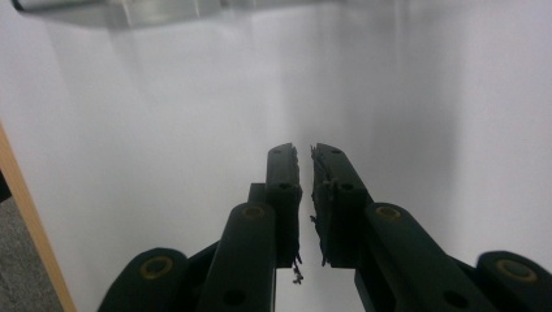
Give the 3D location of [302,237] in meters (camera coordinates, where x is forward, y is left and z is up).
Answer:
(0.165, -0.016, -0.048)

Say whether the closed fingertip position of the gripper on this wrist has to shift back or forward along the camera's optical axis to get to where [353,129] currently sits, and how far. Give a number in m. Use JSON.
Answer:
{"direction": "forward", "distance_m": 0.036}

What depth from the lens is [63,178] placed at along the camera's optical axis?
148mm

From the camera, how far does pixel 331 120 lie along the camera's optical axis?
14.6 cm

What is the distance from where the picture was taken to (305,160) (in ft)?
0.496

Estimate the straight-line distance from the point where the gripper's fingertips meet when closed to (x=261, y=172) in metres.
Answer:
0.043

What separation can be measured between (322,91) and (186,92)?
6.7 cm

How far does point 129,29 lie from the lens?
5.07 inches

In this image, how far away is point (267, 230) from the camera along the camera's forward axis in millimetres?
66

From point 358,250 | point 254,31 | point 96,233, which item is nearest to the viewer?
point 358,250

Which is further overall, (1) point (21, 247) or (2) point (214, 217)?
(1) point (21, 247)

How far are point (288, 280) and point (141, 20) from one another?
16.0 cm

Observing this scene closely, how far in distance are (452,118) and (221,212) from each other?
134mm

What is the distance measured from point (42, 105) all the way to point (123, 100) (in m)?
0.039

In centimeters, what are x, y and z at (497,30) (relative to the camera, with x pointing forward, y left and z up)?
(13.8, -10.9, 6.2)

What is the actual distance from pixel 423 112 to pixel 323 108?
53 mm

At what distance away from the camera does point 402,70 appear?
141 millimetres

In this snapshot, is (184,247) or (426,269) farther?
(184,247)

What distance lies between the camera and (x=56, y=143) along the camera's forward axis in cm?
14.2

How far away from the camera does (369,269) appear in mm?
70

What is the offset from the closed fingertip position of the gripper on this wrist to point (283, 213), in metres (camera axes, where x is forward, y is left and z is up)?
(-0.035, 0.007, -0.009)

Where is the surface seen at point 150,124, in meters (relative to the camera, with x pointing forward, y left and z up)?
(0.142, 0.063, 0.016)

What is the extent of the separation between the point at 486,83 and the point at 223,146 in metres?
0.140

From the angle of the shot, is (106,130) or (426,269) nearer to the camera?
(426,269)

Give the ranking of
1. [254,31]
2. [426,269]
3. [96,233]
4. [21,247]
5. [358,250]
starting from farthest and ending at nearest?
[21,247] > [96,233] > [254,31] > [358,250] > [426,269]

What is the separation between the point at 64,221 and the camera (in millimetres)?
154

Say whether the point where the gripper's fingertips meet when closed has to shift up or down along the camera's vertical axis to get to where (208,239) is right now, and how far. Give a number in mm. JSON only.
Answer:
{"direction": "down", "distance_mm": 42}
